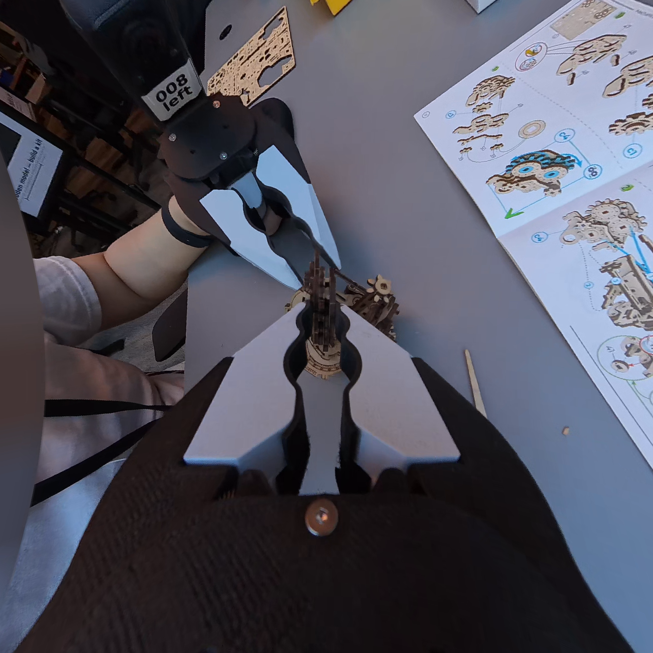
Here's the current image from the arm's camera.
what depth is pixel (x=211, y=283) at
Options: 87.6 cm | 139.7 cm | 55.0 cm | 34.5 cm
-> 34.5 cm
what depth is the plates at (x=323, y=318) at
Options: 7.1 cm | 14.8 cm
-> 14.8 cm
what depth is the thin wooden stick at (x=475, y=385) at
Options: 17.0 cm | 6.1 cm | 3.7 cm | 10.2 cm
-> 17.0 cm
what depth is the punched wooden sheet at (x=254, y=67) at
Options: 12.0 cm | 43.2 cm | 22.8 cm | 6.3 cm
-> 43.2 cm
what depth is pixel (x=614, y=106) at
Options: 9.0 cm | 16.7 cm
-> 16.7 cm
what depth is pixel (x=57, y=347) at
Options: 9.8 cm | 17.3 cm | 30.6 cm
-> 30.6 cm
